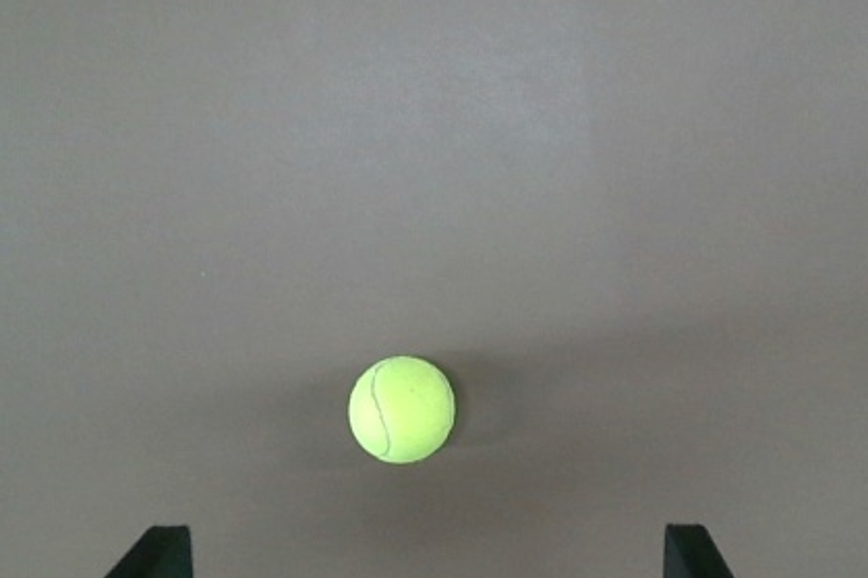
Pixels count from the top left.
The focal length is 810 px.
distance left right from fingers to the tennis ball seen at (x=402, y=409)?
Left 1.5 inches.
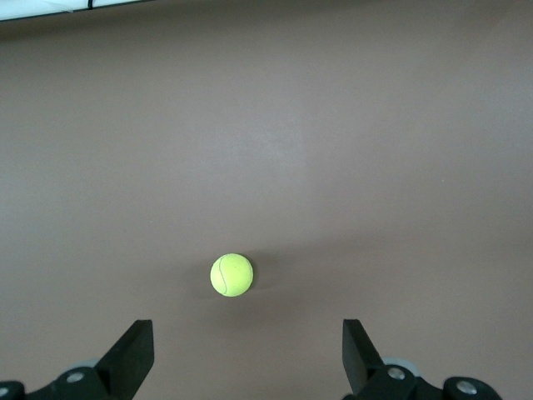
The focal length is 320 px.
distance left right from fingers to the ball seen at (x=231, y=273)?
Left 1.8 inches.
